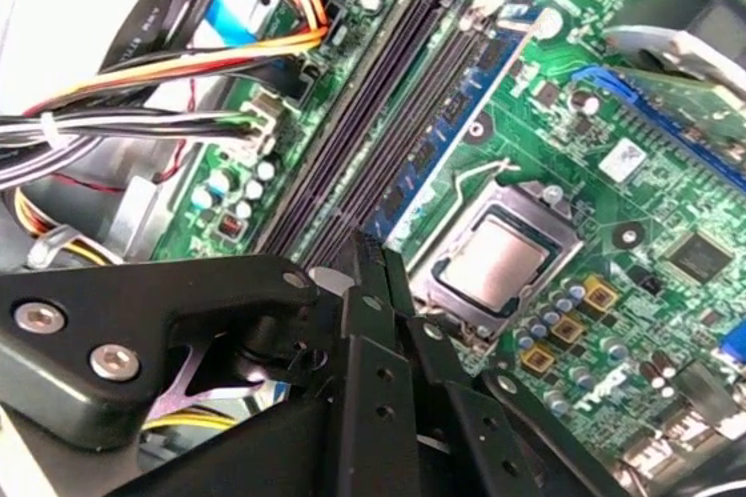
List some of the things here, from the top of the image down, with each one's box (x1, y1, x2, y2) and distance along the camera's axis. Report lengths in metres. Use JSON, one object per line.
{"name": "blue RAM module", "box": [364, 7, 541, 241], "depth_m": 0.163}
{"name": "multicolored wire bundle", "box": [11, 188, 123, 265], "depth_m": 0.193}

